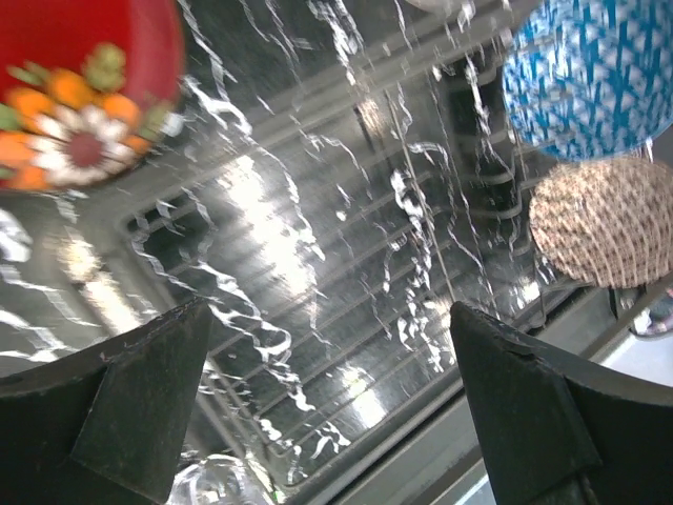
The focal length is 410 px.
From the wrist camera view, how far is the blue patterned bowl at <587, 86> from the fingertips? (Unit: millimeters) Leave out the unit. 249
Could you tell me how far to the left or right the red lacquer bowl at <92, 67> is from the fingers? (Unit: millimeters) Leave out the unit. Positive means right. -132
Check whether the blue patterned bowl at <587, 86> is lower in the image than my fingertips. no
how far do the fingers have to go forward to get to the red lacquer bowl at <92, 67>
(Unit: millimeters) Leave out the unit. 137
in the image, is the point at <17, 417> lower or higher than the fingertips lower
